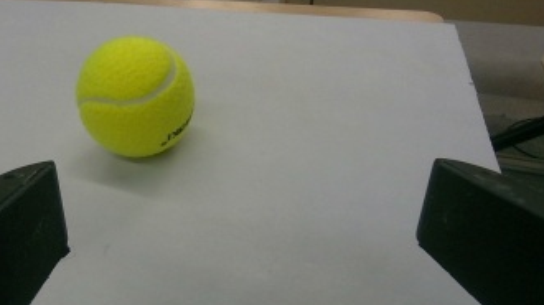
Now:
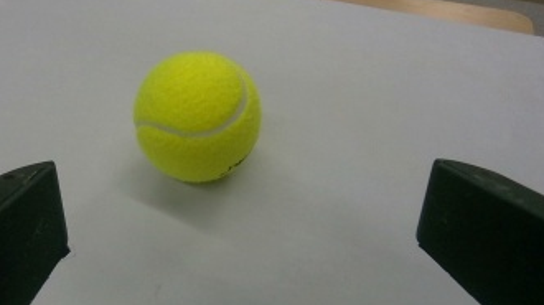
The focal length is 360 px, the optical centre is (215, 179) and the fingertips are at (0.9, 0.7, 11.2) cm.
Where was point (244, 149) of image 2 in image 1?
[179, 116]
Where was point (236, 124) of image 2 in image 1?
[167, 91]
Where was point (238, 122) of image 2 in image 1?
[168, 89]
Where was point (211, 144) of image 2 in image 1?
[145, 110]
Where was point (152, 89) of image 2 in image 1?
[88, 68]
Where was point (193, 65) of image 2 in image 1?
[124, 44]
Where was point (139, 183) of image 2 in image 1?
[90, 166]
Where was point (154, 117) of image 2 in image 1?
[91, 92]
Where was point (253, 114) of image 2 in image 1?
[183, 83]
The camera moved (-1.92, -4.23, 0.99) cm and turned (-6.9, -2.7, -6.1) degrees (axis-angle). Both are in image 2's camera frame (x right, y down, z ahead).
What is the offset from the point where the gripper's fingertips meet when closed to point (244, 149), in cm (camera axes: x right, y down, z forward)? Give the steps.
In image 1: (179, 116)
Lens distortion: small
Corrected for the turn = (179, 116) rotated by (6.9, 2.7, 6.1) degrees = (205, 68)
Shift in y = 68 − 149 = -81 px
Pixels from centre = 68 − 179 = -111 px
Depth = (focal length × move down − pixels from centre × move ahead) / shift = (360 × (-4.23) − (-111) × 0.99) / (-81) = (-1522.8 − (-109.89)) / (-81) = -1412.91 / (-81) = 17.4 cm
Right of the camera = (x − centre x) × depth / focal length = (244 − 215) × 17.4 / 360 = 1.4 cm
Down from the camera = (y − centre y) × depth / focal length = (149 − 179) × 17.4 / 360 = -1.4 cm
From the fingertips = (right, down, depth) − fingertips = (1.4, -1.4, 17.4) − (0.9, 0.7, 11.2) = (0.5, -2.1, 6.2) cm
Would closing now pinch that exact spot? no
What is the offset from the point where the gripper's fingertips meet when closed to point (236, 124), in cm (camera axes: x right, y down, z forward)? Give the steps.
In image 1: (167, 91)
Lens distortion: small
Corrected for the turn = (167, 91) rotated by (6.9, 2.7, 6.1) degrees = (195, 40)
Shift in y = 40 − 124 = -84 px
Pixels from centre = 40 − 179 = -139 px
Depth = (focal length × move down − pixels from centre × move ahead) / shift = (360 × (-4.23) − (-139) × 0.99) / (-84) = (-1522.8 − (-137.61)) / (-84) = -1385.19 / (-84) = 16.5 cm
Right of the camera = (x − centre x) × depth / focal length = (236 − 215) × 16.5 / 360 = 1.0 cm
Down from the camera = (y − centre y) × depth / focal length = (124 − 179) × 16.5 / 360 = -2.5 cm
From the fingertips = (right, down, depth) − fingertips = (1.0, -2.5, 16.5) − (0.9, 0.7, 11.2) = (0.1, -3.2, 5.3) cm
Would closing now pinch that exact spot? no
